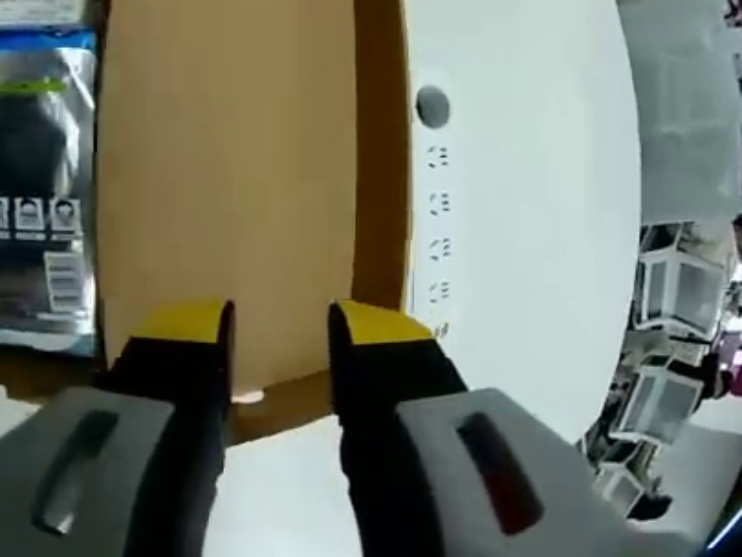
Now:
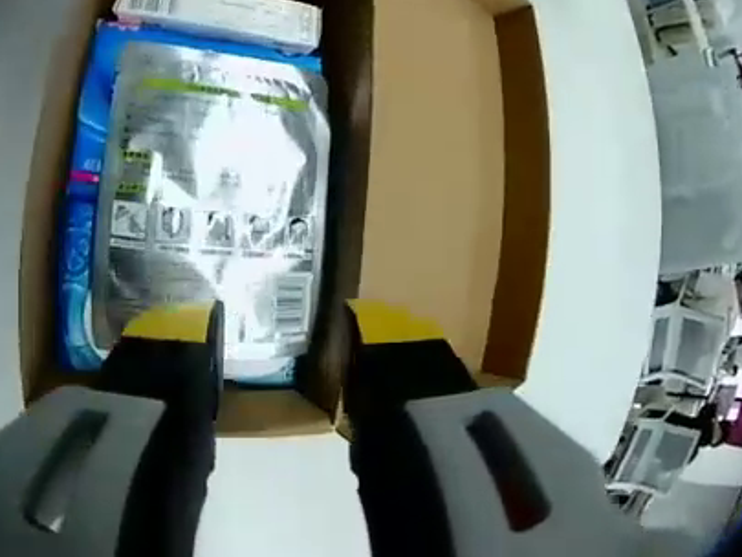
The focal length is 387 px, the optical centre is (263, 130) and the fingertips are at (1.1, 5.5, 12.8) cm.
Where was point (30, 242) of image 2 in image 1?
out of view
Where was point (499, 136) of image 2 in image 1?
[350, 79]
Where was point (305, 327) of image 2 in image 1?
[86, 304]
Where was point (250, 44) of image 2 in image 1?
[26, 33]
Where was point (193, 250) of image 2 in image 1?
out of view
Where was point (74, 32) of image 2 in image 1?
out of view
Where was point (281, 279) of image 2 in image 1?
[51, 260]
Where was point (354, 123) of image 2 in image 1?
[101, 96]
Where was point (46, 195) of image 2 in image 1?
out of view
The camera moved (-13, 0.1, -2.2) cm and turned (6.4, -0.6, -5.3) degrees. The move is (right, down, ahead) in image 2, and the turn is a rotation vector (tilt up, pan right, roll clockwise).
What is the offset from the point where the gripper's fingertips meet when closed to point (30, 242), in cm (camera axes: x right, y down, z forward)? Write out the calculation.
In image 1: out of view, so can't triangulate
Depth: about 14.5 cm
Right of the camera: about -10.4 cm
Down from the camera: about 5.0 cm
Offset = (right, down, depth) - fingertips = (-10.4, 5.0, 14.5) - (1.1, 5.5, 12.8) = (-11.5, -0.5, 1.7) cm
Is that point where the fingertips would close? no
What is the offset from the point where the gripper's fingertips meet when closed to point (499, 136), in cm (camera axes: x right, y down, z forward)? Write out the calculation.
In image 1: (350, 79)
Lens distortion: too large to triangulate
Depth: about 26.2 cm
Right of the camera: about 18.4 cm
Down from the camera: about 0.5 cm
Offset = (right, down, depth) - fingertips = (18.4, 0.5, 26.2) - (1.1, 5.5, 12.8) = (17.3, -5.0, 13.4) cm
Is that point where the fingertips would close? no
